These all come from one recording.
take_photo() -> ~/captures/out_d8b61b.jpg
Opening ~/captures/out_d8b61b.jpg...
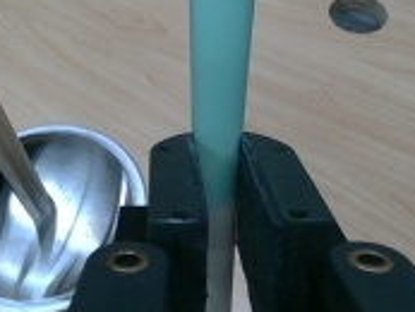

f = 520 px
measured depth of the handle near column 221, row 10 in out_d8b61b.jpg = 80 millimetres.
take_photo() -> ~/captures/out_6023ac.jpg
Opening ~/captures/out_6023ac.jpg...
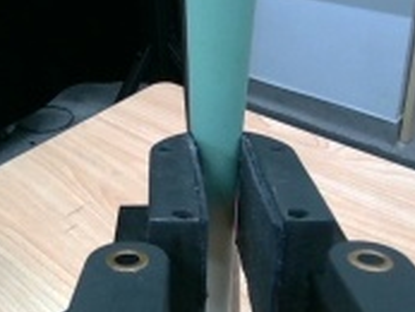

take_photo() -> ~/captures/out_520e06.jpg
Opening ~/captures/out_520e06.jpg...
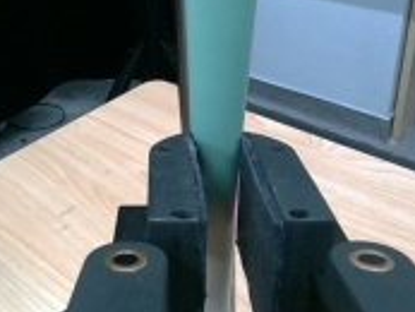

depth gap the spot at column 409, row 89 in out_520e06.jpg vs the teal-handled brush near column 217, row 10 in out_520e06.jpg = 1563 millimetres.
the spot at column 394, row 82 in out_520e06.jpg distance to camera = 1624 millimetres.
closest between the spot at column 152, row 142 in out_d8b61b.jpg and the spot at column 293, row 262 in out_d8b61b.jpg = The spot at column 293, row 262 in out_d8b61b.jpg.
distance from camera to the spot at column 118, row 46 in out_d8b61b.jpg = 448 millimetres.
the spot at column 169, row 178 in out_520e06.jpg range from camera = 87 millimetres.
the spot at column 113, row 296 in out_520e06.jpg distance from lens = 62 millimetres.
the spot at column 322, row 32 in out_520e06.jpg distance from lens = 1693 millimetres.
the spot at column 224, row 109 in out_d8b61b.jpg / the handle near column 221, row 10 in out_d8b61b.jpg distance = 19 millimetres.
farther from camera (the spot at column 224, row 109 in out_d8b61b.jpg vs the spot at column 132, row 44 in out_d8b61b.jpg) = The spot at column 132, row 44 in out_d8b61b.jpg.
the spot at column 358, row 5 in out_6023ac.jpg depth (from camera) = 1585 millimetres.
